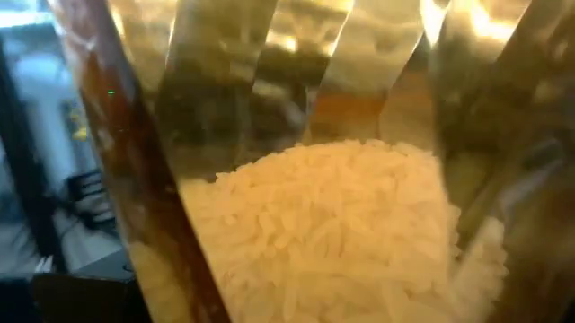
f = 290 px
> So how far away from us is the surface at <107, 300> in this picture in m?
0.049 meters
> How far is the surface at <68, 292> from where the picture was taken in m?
0.042 meters
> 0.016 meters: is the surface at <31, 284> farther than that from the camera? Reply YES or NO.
YES
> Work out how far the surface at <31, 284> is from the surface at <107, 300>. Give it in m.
0.016 meters
